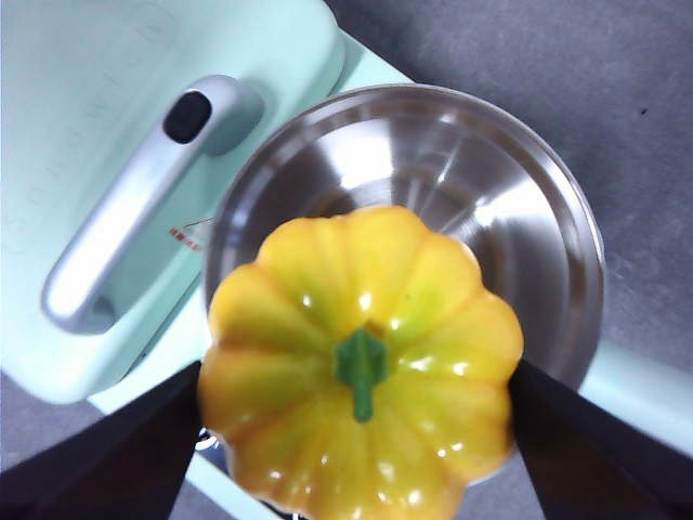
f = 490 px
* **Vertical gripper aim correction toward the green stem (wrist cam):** up
